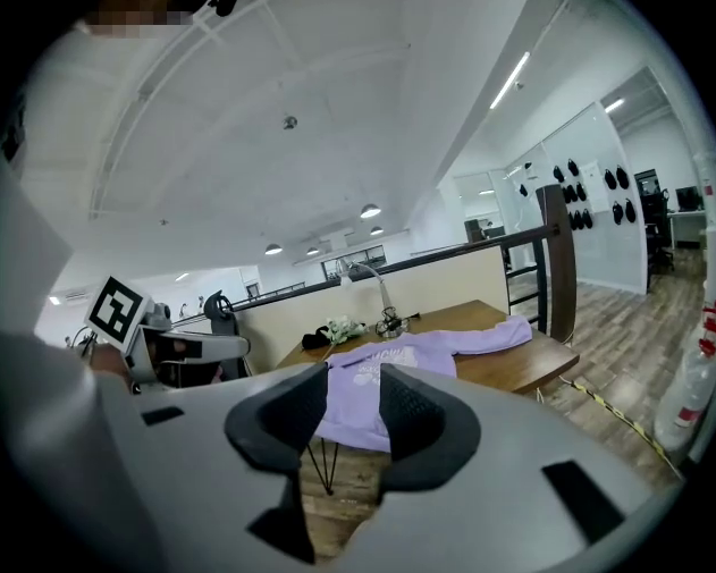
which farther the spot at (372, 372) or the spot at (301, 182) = the spot at (301, 182)
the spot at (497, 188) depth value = 2.72 m
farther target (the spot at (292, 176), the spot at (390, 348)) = the spot at (292, 176)
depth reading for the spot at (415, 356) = 0.51 m
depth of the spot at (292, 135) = 2.15 m
